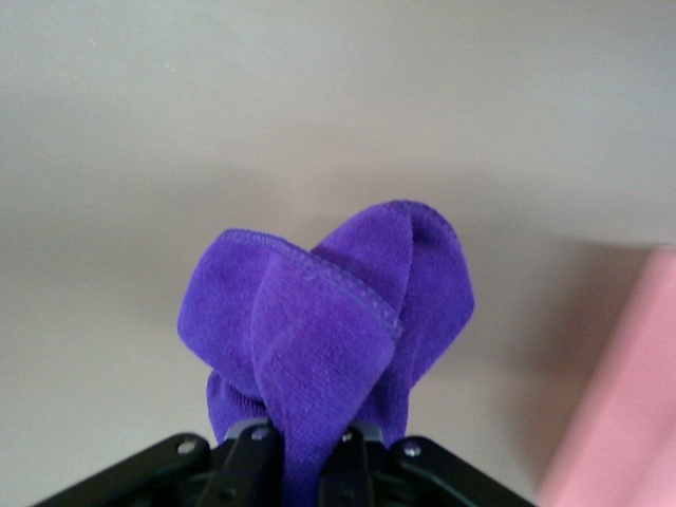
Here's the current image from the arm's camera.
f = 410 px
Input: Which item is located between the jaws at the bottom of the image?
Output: A purple cloth is between the jaws.
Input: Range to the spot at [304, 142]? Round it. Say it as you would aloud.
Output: Thirty centimetres
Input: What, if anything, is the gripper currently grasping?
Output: The gripper is grasping a folded piece of purple fabric.
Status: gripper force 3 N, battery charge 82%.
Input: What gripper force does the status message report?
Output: 3 N
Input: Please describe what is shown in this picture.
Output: A black gripper holds a bunched purple cloth above a plain, pale surface, with part of a smooth pink object visible at the right edge.
